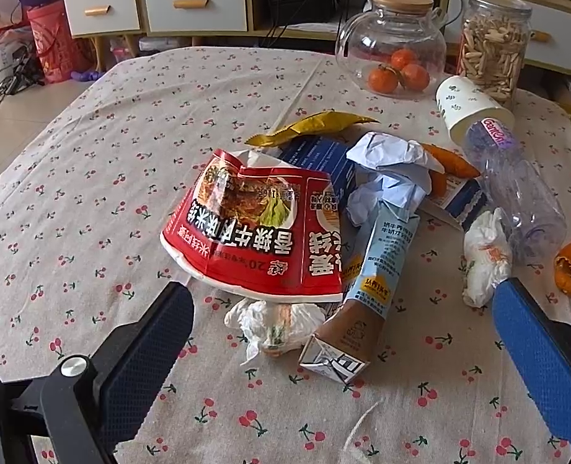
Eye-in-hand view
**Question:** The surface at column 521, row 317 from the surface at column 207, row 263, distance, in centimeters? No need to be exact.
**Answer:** ~20 centimetres

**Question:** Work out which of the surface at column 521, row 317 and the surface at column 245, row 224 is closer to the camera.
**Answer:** The nearer one is the surface at column 521, row 317.

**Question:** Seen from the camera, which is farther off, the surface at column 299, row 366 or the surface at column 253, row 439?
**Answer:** The surface at column 299, row 366 is the farther one.

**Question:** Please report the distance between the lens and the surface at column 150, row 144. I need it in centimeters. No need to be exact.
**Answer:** Somewhere near 42 centimetres.

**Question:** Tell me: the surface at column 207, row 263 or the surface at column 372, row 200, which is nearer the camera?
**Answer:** That would be the surface at column 207, row 263.

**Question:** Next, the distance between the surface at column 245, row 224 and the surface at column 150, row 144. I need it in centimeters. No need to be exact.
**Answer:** Roughly 23 centimetres.

